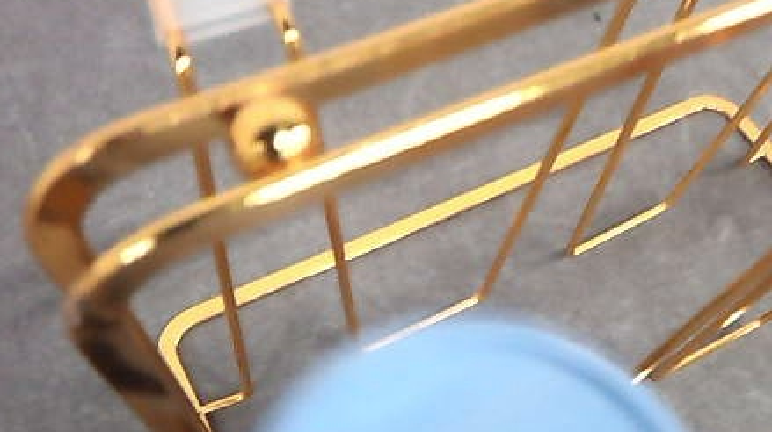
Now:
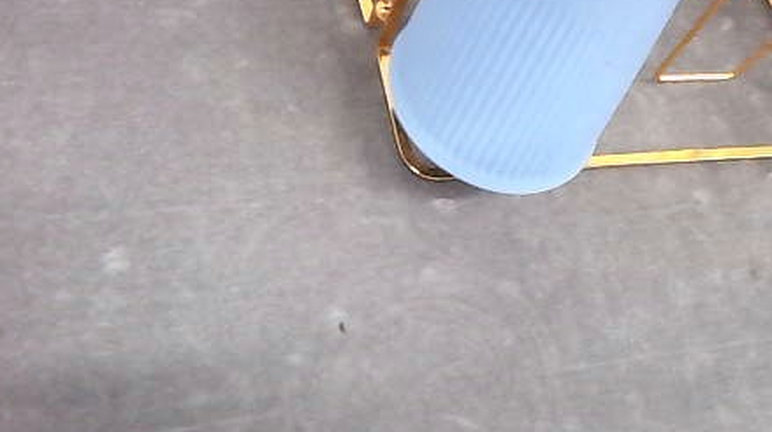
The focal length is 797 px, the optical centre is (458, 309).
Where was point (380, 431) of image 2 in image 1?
out of view
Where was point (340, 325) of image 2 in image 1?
out of view
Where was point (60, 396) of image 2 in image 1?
out of view
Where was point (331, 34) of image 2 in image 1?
out of view
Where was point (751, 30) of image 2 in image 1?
[764, 218]
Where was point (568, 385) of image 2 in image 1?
out of view
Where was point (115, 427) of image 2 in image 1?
out of view
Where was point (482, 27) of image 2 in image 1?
out of view
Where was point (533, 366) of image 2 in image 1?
out of view
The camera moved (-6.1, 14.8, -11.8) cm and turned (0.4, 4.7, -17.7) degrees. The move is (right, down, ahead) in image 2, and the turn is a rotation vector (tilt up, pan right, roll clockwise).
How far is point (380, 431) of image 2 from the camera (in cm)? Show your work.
Same point in image 1: out of view, so can't triangulate
Estimated depth ~ 28.6 cm
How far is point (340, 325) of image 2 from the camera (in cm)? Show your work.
Same point in image 1: out of view, so can't triangulate
Estimated depth ~ 29.5 cm
